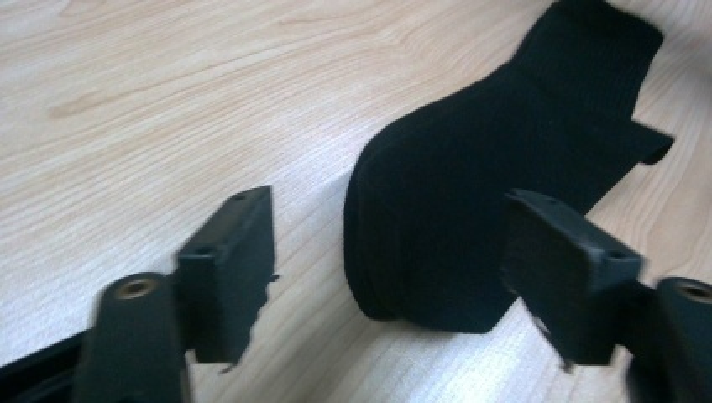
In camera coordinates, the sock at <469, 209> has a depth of 0.162 m.
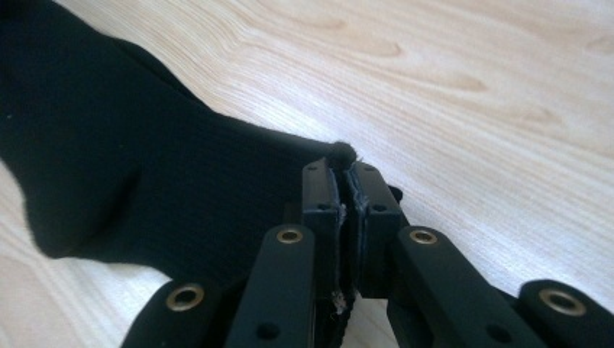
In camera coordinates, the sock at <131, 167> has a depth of 0.167 m.
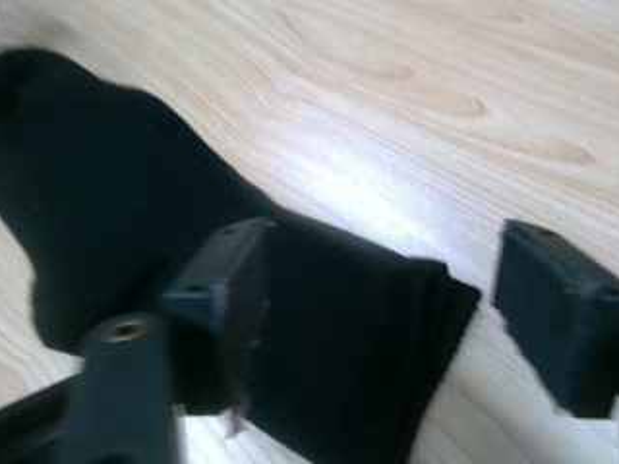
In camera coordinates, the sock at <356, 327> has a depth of 0.149 m.
